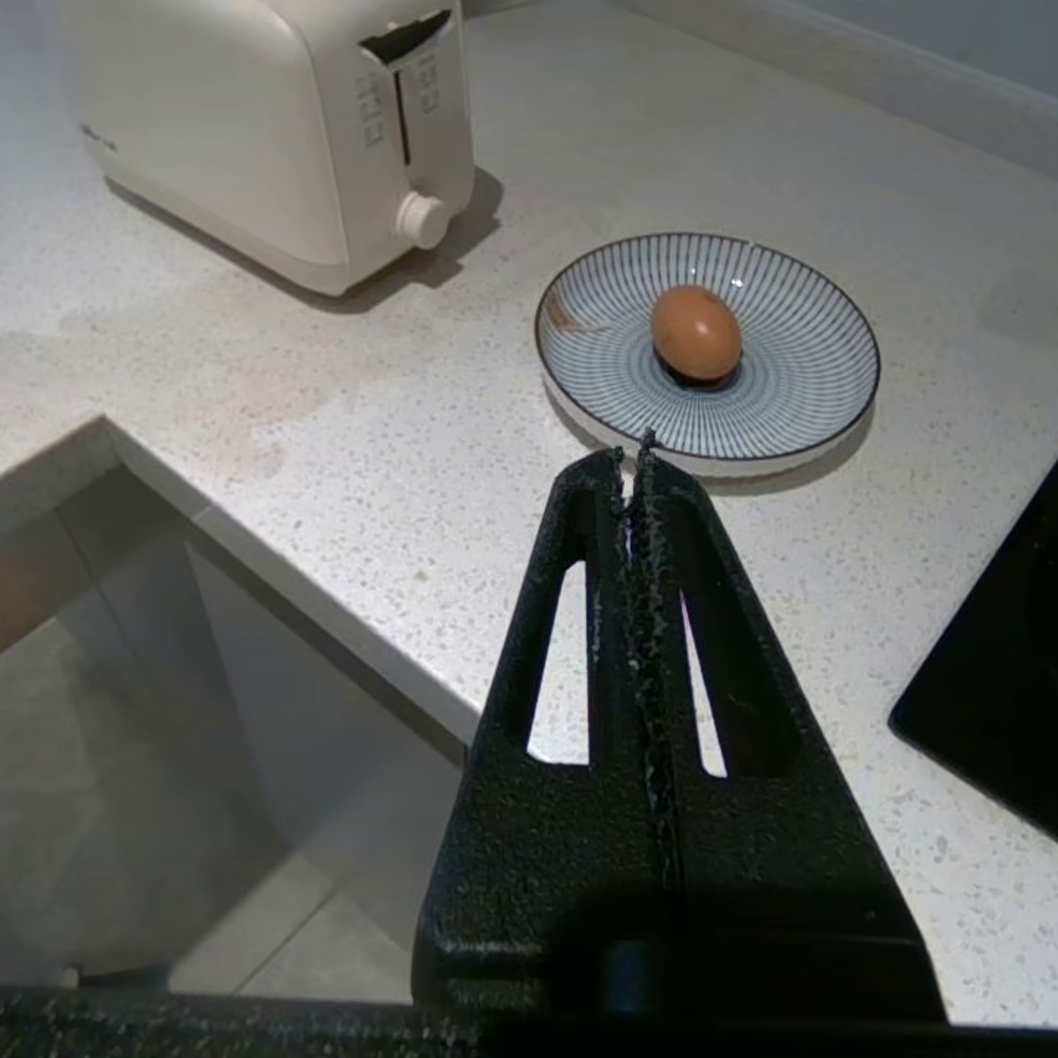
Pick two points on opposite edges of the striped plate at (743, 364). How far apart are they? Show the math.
Real size: about 18.3 cm
Endpoints: (542, 298), (869, 405)
Size in pixels = sqrt((869 - 542)^2 + (405 - 298)^2) = 344 px
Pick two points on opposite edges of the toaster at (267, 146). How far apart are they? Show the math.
Real size: about 23.5 cm
Endpoints: (85, 146), (470, 146)
Size in pixels = 470 - 85 = 385 px
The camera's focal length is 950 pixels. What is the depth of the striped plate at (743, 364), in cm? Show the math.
Depth = focal length * real size / size in pixels = 950 * 18.3 / 344 = 50.5 cm
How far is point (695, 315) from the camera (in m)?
0.489
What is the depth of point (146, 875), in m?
1.249
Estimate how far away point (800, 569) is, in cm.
44.9
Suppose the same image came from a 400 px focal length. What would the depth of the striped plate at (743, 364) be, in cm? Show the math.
Depth = focal length * real size / size in pixels = 400 * 18.3 / 344 = 21.3 cm
